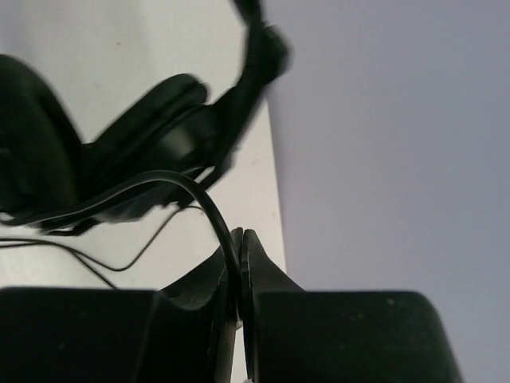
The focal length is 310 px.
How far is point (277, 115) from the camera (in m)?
0.664
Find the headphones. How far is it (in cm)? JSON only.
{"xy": [64, 185], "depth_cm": 14.9}
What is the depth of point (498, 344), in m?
0.510
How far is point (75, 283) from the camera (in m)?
0.401
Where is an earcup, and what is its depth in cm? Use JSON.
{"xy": [40, 141], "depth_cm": 14.2}
